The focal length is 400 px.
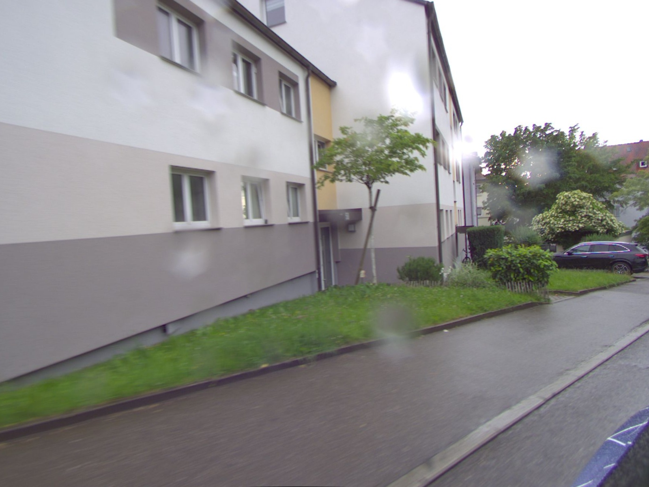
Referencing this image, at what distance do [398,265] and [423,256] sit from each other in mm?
2164

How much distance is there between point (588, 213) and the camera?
28.4 meters

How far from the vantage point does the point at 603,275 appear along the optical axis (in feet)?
47.0

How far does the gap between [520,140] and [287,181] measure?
125 feet

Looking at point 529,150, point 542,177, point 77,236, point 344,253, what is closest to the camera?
point 77,236

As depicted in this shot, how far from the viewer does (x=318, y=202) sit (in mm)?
12387

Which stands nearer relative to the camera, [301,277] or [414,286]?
[414,286]

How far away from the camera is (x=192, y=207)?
23.8 feet

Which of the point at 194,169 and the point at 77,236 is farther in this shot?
the point at 194,169

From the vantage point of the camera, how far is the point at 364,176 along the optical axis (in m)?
9.72

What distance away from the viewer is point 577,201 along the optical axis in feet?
94.5

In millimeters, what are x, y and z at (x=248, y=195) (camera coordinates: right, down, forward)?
(-1747, -1039, 9032)

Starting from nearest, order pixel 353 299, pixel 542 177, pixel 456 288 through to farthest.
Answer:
1. pixel 353 299
2. pixel 456 288
3. pixel 542 177

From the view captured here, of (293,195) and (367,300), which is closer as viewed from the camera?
(367,300)

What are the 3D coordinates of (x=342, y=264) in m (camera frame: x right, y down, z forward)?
(0.60, 0.70, 14.24)

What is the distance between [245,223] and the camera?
8611 millimetres

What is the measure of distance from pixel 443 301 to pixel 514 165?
3907 cm

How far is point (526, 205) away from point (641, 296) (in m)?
31.4

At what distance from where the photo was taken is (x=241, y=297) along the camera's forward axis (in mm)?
8650

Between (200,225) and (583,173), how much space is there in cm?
5234

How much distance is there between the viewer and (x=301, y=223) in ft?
36.4

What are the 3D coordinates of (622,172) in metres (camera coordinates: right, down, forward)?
(34.29, -7.96, 49.07)

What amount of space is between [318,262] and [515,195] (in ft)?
118
